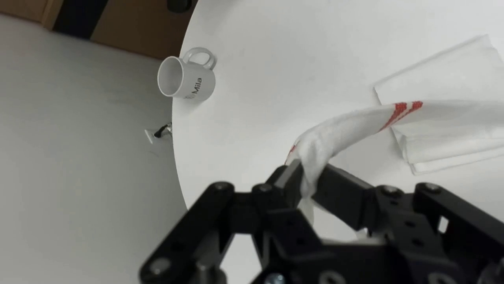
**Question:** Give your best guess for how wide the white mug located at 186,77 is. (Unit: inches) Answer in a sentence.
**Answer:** For the white mug located at 186,77, the width is 5 in.

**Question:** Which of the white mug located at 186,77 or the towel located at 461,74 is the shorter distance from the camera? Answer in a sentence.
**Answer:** Of the white mug located at 186,77 and the towel located at 461,74, nearest the camera position is the towel.

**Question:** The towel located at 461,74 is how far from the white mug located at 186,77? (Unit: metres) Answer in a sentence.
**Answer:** Measured in 3D, the distance from the white mug located at 186,77 to the towel located at 461,74 is 0.46 m.

